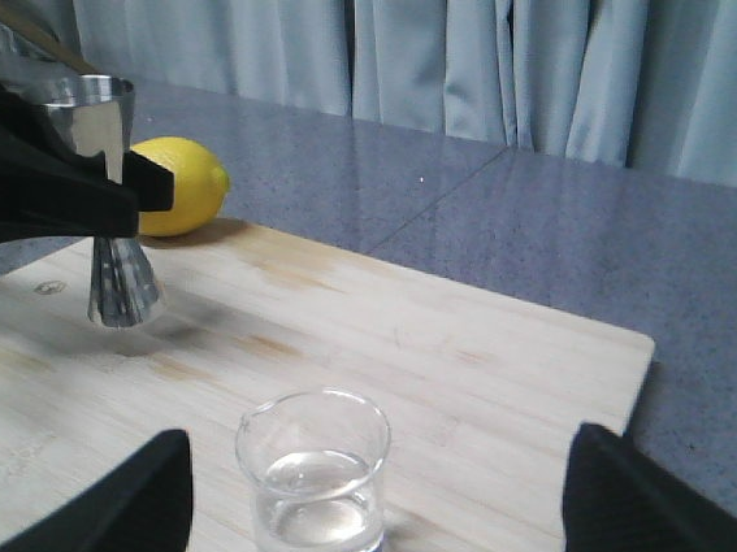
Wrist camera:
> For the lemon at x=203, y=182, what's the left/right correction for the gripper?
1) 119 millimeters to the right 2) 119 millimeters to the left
2
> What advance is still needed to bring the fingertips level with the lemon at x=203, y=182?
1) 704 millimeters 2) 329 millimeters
2
